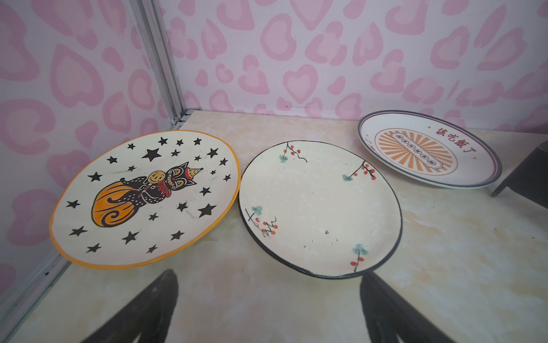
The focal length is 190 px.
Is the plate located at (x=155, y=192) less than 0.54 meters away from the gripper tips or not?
Yes
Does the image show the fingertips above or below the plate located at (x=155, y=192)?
Below
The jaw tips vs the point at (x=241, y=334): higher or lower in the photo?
Higher
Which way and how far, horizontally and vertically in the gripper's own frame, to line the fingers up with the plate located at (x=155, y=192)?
Left by 0.147 meters and down by 0.052 meters
